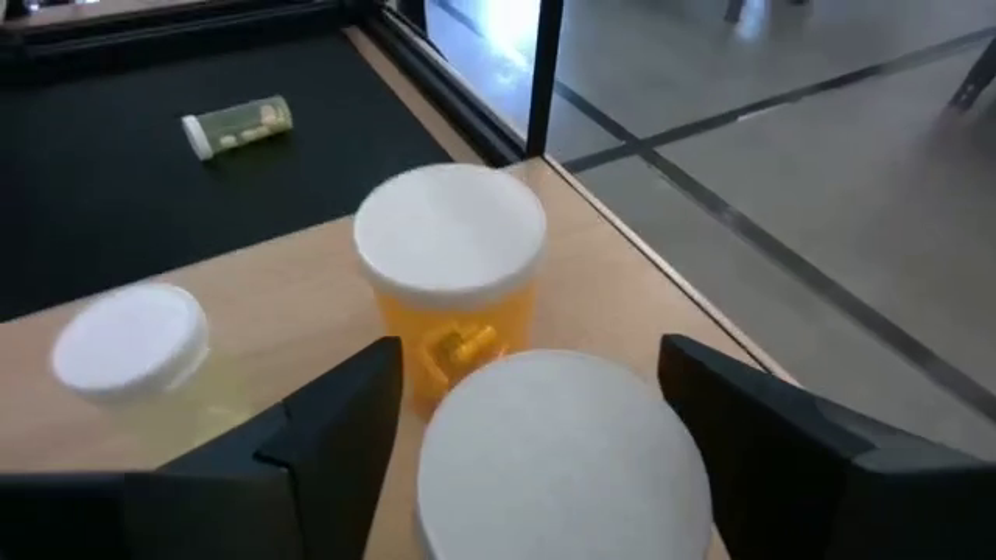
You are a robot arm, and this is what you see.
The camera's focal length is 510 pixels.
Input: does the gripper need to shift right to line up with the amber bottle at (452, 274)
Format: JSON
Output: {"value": false}
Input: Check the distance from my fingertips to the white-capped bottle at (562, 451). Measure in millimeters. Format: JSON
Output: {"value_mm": 31}
